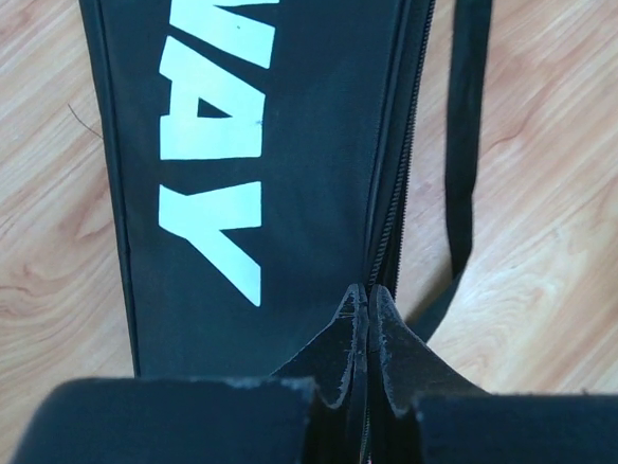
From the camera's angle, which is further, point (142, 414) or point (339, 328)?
point (339, 328)

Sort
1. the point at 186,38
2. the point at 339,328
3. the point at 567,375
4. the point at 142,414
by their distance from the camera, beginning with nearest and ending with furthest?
the point at 142,414, the point at 339,328, the point at 186,38, the point at 567,375

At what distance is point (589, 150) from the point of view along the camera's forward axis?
23.8 centimetres

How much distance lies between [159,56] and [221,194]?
0.07 m

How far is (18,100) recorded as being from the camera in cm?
22.2

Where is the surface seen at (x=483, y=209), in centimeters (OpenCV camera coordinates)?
(9.4, -1.2, 23.8)

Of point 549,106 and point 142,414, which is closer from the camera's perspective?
point 142,414

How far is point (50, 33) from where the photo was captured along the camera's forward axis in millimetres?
221

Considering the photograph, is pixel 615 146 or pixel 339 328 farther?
pixel 615 146

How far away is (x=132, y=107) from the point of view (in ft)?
0.74

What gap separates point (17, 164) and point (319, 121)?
13.7 cm

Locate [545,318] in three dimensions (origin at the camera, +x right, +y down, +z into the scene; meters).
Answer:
(0.135, 0.050, 0.245)

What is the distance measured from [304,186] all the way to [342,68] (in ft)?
0.20

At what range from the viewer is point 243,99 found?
0.741ft

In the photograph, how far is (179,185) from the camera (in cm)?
22.8

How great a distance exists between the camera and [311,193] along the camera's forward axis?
0.23 meters

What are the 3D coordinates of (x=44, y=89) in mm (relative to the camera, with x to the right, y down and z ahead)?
(-117, -64, 223)

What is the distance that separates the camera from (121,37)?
22.2cm

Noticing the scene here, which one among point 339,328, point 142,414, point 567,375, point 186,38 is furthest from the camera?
point 567,375

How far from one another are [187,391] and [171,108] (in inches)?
8.27

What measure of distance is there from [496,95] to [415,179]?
63mm

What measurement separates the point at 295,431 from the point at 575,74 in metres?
0.27

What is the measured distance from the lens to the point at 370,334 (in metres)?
0.10
